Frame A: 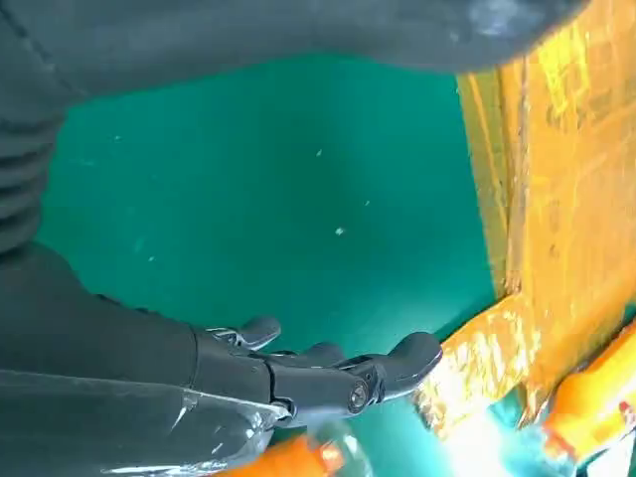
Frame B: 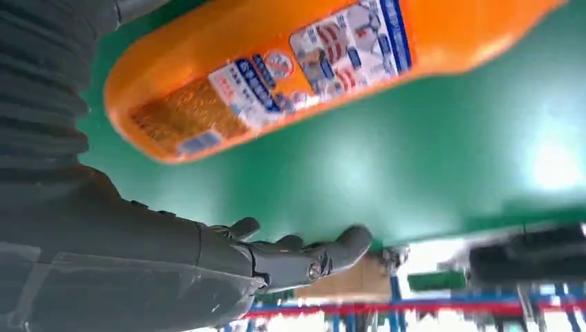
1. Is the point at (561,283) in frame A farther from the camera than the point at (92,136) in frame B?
yep
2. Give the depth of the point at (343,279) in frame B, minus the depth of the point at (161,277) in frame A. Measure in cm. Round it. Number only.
51
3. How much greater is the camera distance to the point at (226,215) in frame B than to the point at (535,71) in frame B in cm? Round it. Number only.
27
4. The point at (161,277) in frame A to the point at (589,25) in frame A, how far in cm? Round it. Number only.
32
